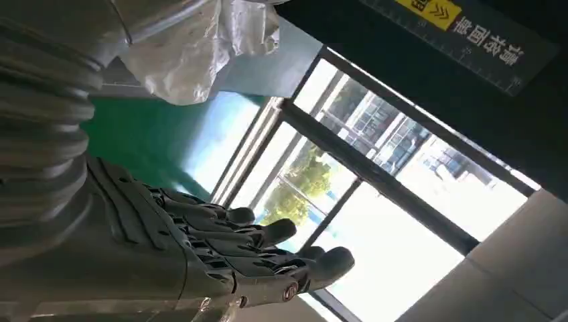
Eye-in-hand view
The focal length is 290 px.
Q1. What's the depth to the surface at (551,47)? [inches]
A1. About 9.9 in

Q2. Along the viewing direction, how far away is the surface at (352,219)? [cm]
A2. About 311.0 cm

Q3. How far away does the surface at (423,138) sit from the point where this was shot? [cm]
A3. About 276.2 cm

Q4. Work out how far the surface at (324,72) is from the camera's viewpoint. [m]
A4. About 2.987 m

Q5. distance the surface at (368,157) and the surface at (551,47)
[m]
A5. About 2.786 m

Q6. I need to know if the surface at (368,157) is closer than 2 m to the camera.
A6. No

